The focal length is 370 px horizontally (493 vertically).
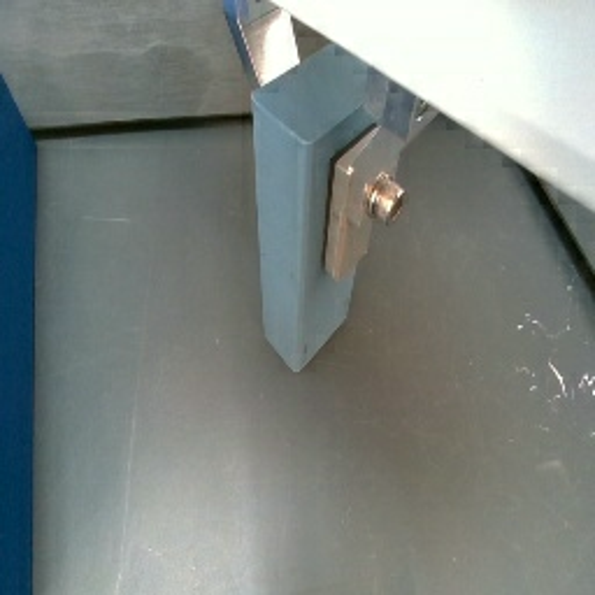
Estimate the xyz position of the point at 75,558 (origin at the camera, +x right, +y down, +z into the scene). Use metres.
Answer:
(-0.085, 0.076, 0.142)

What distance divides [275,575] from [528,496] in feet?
0.36

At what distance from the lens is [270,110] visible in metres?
0.12

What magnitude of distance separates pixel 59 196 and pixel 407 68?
0.24 m

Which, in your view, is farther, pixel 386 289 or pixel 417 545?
pixel 386 289

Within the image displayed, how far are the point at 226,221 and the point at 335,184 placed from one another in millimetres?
119

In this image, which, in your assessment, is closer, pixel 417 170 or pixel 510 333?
pixel 510 333

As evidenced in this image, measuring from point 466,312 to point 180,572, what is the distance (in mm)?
168

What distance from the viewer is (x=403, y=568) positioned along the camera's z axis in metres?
0.14

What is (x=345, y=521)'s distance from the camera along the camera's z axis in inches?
5.89

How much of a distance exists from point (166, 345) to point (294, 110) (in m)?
0.11

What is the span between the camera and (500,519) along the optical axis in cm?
15.0

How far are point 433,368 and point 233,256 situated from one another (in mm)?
119

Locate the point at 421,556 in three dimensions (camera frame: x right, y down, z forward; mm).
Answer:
(52, 77, 144)

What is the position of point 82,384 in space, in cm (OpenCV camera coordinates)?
(-10.1, 3.1, 17.5)

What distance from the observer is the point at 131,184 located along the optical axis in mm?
241

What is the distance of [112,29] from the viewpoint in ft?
0.82

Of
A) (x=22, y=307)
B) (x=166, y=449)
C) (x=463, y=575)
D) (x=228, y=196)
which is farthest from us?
(x=228, y=196)

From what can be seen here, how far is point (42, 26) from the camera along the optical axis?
0.25m

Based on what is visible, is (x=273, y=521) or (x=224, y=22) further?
(x=224, y=22)

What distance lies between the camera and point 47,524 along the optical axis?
0.482 feet

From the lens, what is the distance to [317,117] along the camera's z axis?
0.12 meters

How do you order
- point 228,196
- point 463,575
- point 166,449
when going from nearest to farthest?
point 463,575
point 166,449
point 228,196
